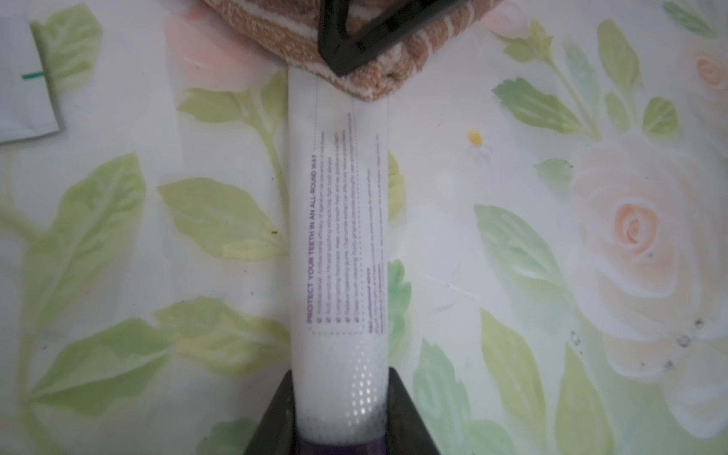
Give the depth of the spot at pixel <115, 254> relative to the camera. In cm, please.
9.1 cm

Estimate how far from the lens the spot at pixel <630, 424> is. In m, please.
0.126 m

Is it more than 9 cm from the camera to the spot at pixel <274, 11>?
Yes

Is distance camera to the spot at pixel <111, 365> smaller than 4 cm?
No

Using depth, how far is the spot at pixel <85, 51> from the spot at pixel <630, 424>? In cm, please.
26.2 cm

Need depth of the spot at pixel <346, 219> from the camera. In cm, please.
10.2 cm

